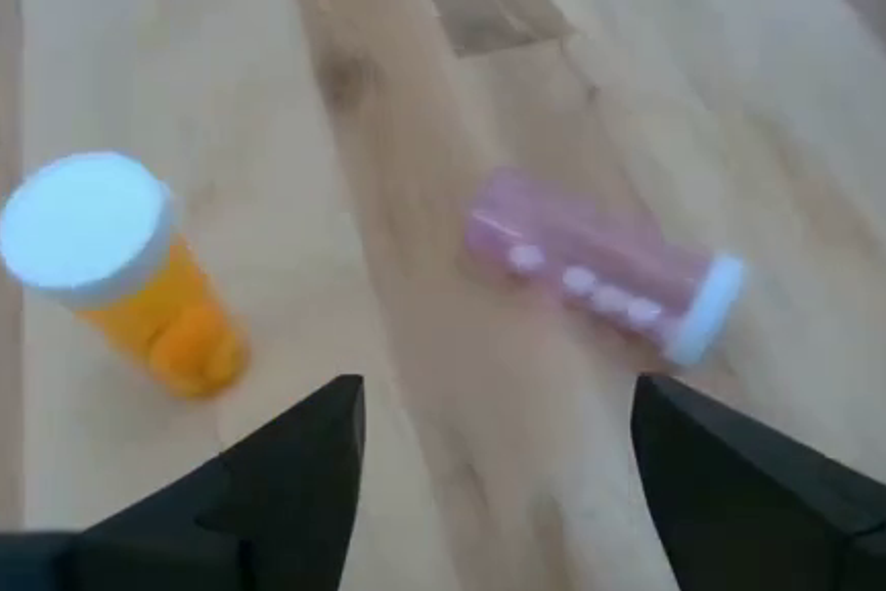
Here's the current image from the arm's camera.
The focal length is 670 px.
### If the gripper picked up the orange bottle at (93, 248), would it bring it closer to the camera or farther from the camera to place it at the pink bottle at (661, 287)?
farther

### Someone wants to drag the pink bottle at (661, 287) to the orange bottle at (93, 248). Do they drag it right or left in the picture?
left

